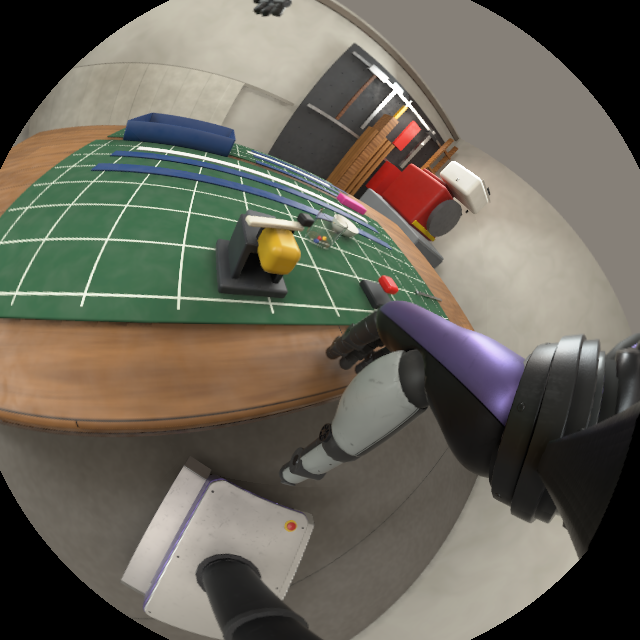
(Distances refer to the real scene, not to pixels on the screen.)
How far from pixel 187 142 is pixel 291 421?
138.3 cm

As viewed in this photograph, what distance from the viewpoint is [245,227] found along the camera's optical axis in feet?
0.903

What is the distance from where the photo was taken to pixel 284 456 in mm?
871

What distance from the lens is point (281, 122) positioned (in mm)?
1754

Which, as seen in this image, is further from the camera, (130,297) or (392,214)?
(392,214)

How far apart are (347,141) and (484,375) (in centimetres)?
316.6

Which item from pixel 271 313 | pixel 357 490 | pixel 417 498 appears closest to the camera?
pixel 271 313

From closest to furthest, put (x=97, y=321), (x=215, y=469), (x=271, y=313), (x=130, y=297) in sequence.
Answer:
(x=97, y=321), (x=130, y=297), (x=271, y=313), (x=215, y=469)

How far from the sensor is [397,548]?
0.730 meters

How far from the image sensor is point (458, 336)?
0.100 metres

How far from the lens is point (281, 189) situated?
2.313 ft

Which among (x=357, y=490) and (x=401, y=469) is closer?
(x=357, y=490)

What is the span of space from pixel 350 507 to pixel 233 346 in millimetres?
1171

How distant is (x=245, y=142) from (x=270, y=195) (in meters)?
2.259

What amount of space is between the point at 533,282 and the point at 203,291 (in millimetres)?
3498

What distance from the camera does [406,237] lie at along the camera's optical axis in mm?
1827

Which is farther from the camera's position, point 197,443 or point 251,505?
point 197,443

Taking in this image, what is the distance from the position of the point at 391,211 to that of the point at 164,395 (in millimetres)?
2611

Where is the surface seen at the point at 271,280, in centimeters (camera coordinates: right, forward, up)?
(-8.2, 35.1, 6.7)

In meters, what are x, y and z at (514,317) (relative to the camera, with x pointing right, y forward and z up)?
(2.701, 2.088, 0.035)

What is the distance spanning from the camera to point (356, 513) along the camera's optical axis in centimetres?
82.5

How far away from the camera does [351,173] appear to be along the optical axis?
2351mm

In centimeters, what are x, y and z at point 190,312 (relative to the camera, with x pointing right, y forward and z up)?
(-17.6, 25.3, 1.0)
